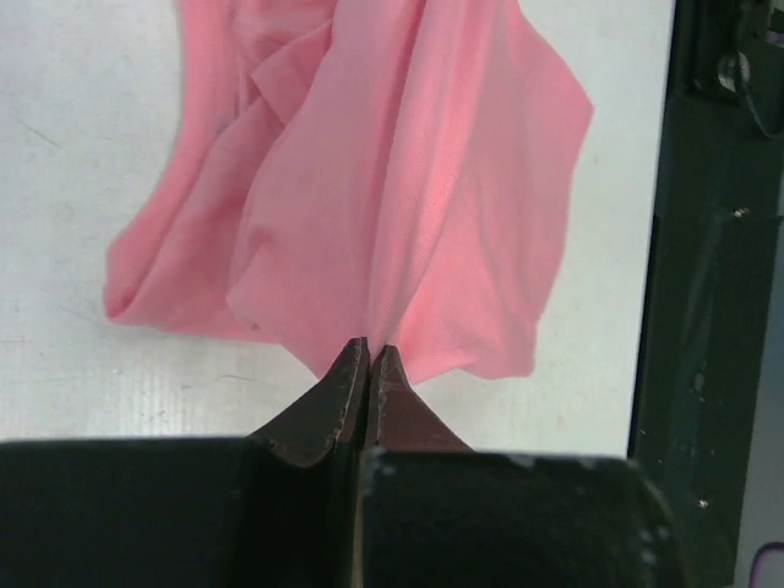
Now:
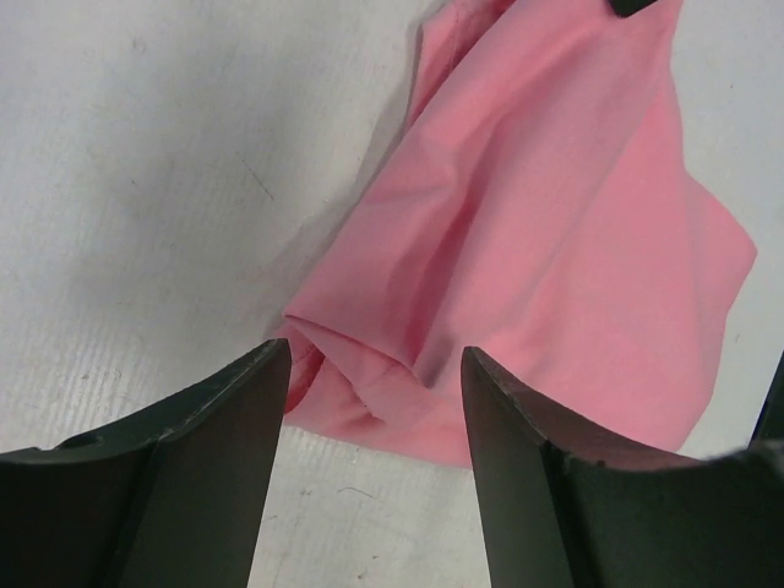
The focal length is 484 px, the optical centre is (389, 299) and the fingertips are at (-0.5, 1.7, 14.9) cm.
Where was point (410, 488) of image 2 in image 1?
[287, 368]
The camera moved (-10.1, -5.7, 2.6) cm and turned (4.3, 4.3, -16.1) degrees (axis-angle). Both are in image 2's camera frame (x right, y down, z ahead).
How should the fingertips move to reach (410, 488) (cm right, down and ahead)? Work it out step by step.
In image 1: (287, 368)
Lens distortion: small
Without the rotation = (287, 368) rotated by (-4.3, -4.3, 16.1) degrees = (226, 369)
Parallax in x = 226 − 410 = -184 px
Pixels from centre = 226 − 389 = -163 px
Depth = (focal length × move right − pixels from centre × move ahead) / parallax = (484 × (-10.1) − (-163) × 2.6) / (-184) = (-4888.4 − (-423.8)) / (-184) = -4464.6 / (-184) = 24.3 cm
Right of the camera = (x − centre x) × depth / focal length = (410 − 389) × 24.3 / 484 = 1.1 cm
Down from the camera = (y − centre y) × depth / focal length = (488 − 299) × 24.3 / 484 = 9.5 cm
Offset = (right, down, depth) − fingertips = (1.1, 9.5, 24.3) − (-0.5, 1.7, 14.9) = (1.6, 7.8, 9.4) cm
Between the fingers? no
